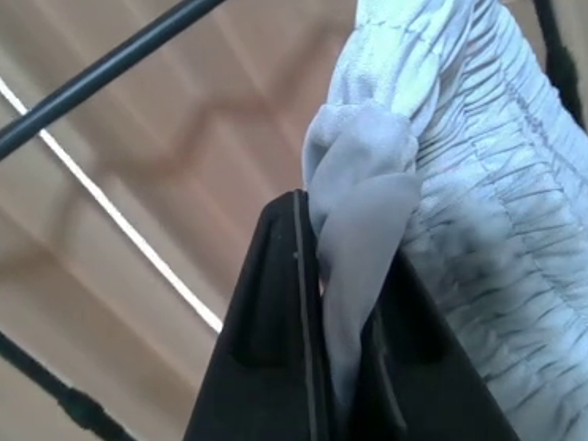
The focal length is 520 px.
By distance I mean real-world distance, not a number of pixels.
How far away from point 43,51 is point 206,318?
1.517 ft

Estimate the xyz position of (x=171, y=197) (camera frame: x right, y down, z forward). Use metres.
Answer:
(-0.181, -0.034, 0.770)

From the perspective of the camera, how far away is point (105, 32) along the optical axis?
657 mm

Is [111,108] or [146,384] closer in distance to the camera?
[111,108]

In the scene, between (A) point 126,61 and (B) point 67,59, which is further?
(B) point 67,59

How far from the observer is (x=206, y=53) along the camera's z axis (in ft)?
2.33

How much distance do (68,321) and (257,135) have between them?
1.342 feet

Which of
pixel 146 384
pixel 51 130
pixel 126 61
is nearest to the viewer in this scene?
pixel 126 61

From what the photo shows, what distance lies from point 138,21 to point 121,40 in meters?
0.03

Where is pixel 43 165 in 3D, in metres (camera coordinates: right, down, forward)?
(-0.324, -0.071, 0.667)

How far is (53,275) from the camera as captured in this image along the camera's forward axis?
76.7cm

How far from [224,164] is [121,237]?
0.19 metres

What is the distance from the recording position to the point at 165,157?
759mm

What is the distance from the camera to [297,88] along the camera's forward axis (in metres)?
0.79

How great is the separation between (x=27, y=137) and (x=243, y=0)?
13.85 inches

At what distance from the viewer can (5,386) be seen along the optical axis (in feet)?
2.63

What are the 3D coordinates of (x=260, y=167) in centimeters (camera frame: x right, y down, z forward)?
(-5.2, -8.2, 81.4)

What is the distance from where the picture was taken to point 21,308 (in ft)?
2.45

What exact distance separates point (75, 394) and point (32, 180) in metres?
0.28

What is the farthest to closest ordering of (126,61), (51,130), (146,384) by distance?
(146,384) > (51,130) > (126,61)

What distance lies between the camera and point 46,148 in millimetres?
656

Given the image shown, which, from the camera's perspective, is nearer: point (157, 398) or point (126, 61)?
point (126, 61)

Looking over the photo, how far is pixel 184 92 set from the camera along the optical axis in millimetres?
725
